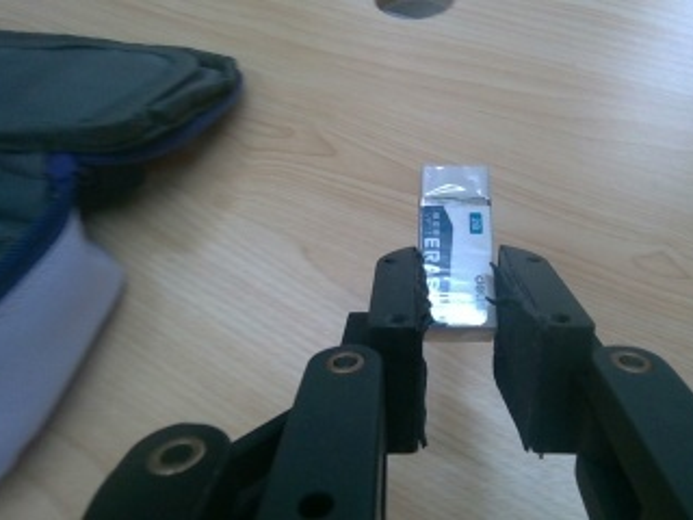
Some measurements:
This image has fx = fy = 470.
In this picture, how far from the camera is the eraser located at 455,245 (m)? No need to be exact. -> 0.11
